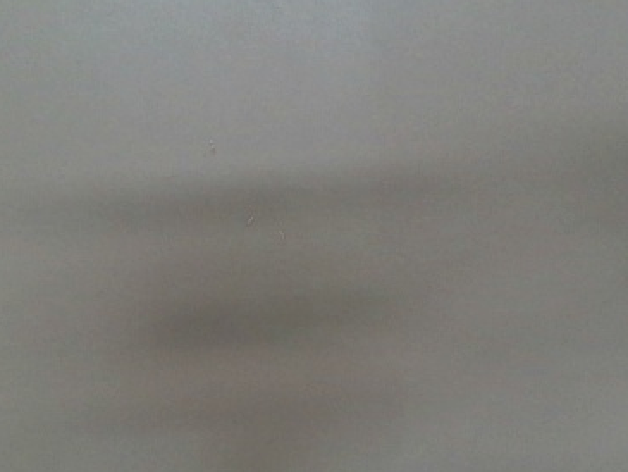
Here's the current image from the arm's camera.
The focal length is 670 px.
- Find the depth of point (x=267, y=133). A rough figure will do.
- 51 cm
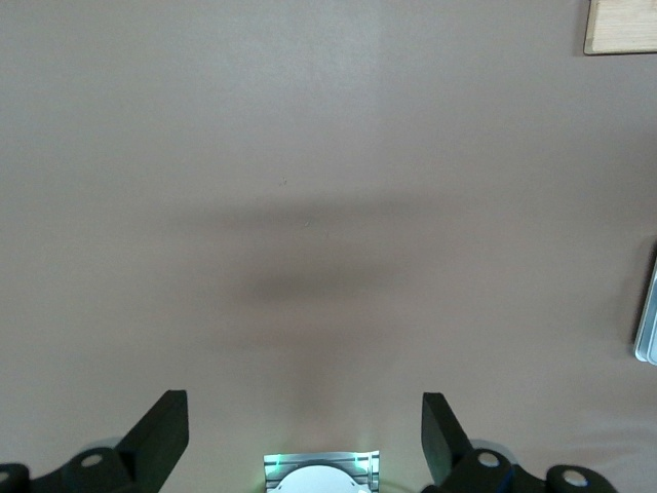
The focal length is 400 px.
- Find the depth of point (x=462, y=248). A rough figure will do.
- 55 cm
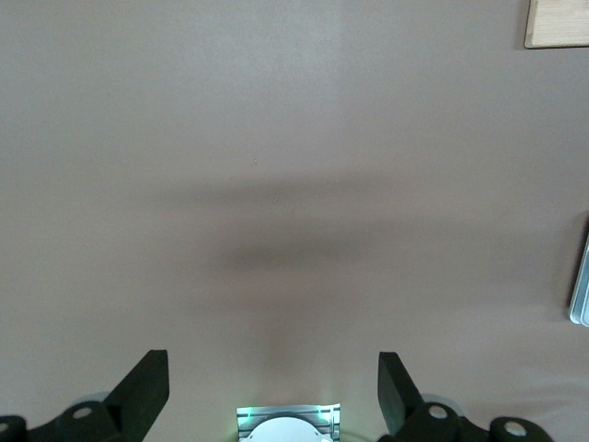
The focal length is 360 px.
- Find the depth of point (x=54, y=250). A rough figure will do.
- 55 cm
